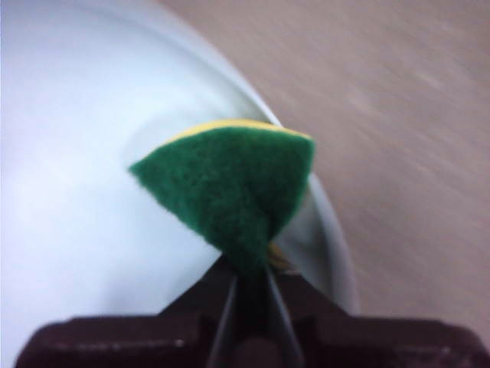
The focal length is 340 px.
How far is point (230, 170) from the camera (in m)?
0.105
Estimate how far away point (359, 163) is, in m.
0.320
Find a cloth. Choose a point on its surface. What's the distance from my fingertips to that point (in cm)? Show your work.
Where the fingertips would meet: pixel (250, 249), depth ~ 13.4 cm
Cloth: pixel (230, 188), depth ~ 10.4 cm
Ahead = object depth - fingertip depth = 10.4 - 13.4 = -3.0 cm
Right of the fingertips ~ -0.6 cm
Down from the fingertips ~ -2.4 cm
Distance = sqrt(ahead**2 + right**2 + down**2) = sqrt((-3.0)**2 + (-0.6)**2 + (-2.4)**2) = 3.9 cm
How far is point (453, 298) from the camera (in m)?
0.282
